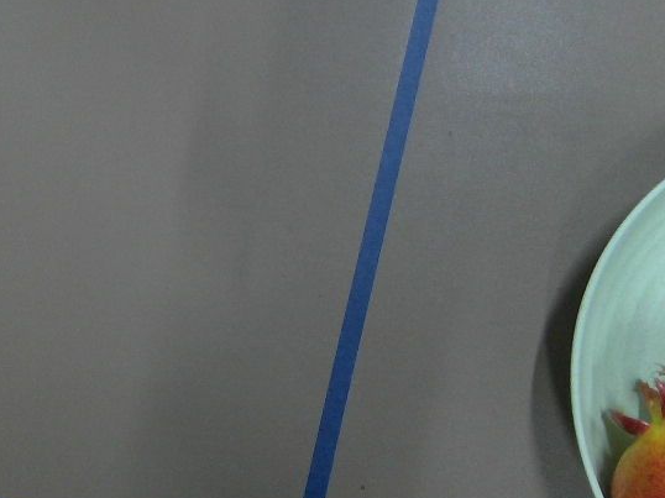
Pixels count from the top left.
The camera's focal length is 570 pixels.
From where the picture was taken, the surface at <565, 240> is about two hundred seventy-seven millimetres away.
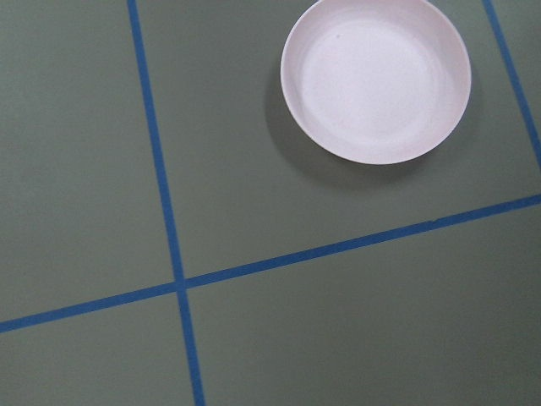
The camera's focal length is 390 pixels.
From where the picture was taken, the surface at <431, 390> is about three hundred ninety-three millimetres away.
